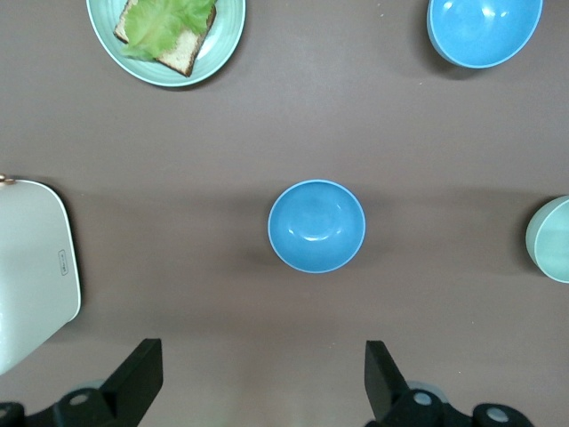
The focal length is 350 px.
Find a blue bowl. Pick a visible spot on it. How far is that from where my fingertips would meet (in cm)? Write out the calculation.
Where the fingertips would meet: at (265, 347), depth ≈ 16.4 cm
Blue bowl: at (316, 226), depth ≈ 52.6 cm
Forward = object depth − fingertip depth = 52.6 − 16.4 = 36.2 cm
Right of the fingertips ≈ 5.5 cm
Down from the fingertips ≈ -4.8 cm
Total distance = √(forward² + right² + down²) = √(36.2² + 5.5² + (-4.8)²) = 36.9 cm
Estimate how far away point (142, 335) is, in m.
0.581
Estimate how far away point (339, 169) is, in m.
0.510
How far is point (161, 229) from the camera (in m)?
0.533
